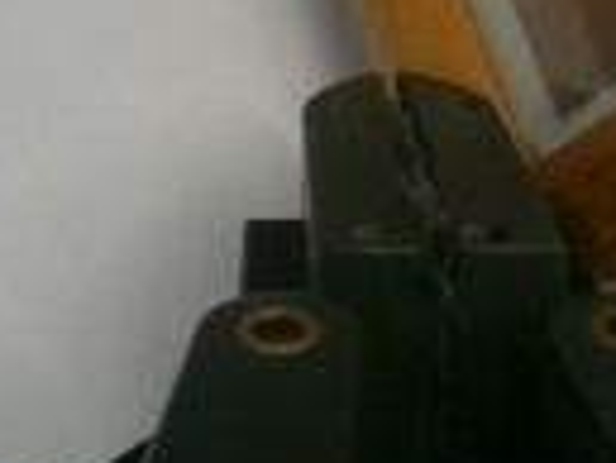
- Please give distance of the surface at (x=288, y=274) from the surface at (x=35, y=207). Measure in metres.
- About 0.048 m
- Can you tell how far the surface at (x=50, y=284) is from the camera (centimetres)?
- About 11.8 cm
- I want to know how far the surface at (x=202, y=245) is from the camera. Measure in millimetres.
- About 122 mm
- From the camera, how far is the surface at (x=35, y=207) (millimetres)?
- About 121 mm
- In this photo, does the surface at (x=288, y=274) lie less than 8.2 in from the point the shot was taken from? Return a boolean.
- True
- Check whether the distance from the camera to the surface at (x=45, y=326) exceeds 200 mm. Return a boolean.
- False
